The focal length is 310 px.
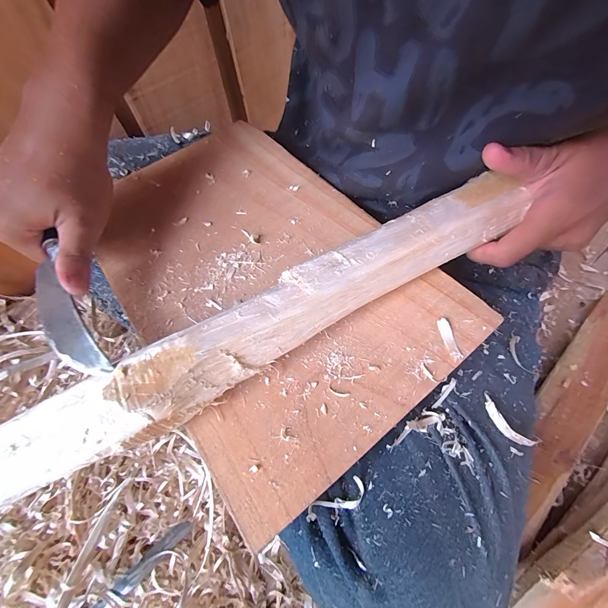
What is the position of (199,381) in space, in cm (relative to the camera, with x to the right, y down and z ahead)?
(-5.8, 4.3, 16.9)

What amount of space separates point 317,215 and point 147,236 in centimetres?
14.7

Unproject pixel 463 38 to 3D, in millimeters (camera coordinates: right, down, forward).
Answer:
(86, -144, 167)

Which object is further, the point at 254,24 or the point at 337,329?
the point at 254,24

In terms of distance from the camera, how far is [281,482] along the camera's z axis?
0.167 metres

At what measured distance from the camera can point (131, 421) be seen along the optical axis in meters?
0.158

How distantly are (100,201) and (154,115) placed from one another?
25.9 centimetres

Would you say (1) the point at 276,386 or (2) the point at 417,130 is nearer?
(1) the point at 276,386

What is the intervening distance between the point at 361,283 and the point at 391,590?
0.159m

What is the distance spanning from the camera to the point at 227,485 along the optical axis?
16.8 centimetres

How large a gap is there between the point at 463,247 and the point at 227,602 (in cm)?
40.6

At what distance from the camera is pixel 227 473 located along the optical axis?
170 mm

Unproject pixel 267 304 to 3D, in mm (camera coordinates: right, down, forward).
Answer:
(-23, 0, 189)

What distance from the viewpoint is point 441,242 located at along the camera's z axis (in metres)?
0.206

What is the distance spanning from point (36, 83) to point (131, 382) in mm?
207

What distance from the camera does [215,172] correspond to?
298 millimetres

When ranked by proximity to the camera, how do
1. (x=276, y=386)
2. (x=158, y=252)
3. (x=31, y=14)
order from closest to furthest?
(x=276, y=386), (x=158, y=252), (x=31, y=14)

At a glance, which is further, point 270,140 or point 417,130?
point 270,140

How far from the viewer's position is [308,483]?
0.167 m

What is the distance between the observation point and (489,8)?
0.497ft

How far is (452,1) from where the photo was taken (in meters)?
0.159

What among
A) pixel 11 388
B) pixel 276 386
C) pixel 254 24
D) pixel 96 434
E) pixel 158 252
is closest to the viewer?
pixel 96 434

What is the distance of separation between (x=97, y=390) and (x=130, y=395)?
20mm
